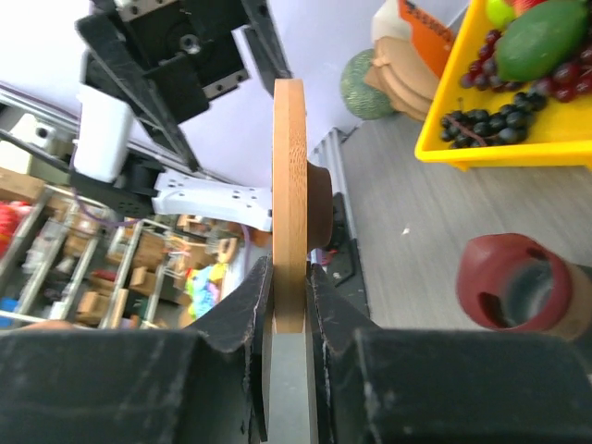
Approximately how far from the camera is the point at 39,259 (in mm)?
3591

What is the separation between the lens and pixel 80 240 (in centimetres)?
388.7

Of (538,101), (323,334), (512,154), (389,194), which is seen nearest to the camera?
(323,334)

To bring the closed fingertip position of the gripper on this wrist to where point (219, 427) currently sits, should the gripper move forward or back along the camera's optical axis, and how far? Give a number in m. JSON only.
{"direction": "back", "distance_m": 0.098}

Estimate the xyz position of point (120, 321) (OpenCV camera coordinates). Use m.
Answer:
(-1.770, 0.999, 3.605)

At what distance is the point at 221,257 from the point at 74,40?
703 millimetres

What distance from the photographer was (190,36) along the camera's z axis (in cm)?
28.7

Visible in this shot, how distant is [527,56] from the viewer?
0.37m

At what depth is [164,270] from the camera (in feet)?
13.24

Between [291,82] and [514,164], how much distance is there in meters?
0.37

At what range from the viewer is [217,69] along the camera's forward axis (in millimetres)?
316

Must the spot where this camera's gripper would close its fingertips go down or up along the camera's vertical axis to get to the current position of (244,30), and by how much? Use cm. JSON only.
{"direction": "up", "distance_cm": 16.8}

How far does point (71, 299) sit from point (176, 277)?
1.00m

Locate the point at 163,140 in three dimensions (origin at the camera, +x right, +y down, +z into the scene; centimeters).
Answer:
(-11.0, -6.7, 29.7)

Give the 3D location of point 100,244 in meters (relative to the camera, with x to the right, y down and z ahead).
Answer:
(-2.168, 0.252, 3.961)

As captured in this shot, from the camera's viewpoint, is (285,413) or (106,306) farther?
(106,306)

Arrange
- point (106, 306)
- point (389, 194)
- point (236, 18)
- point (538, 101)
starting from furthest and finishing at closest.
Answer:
1. point (106, 306)
2. point (389, 194)
3. point (538, 101)
4. point (236, 18)

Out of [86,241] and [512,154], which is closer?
[512,154]

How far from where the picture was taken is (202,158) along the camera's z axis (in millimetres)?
925

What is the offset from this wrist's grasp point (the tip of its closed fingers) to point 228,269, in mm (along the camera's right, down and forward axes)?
(-222, 137, 1026)

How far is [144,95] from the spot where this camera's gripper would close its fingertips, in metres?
0.19

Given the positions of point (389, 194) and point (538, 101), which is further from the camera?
point (389, 194)

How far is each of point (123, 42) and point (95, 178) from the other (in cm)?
32.2

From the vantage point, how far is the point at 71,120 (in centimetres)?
78.7

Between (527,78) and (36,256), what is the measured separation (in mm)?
4334

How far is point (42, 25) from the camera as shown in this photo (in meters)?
0.67

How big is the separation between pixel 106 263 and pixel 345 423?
439.9 cm
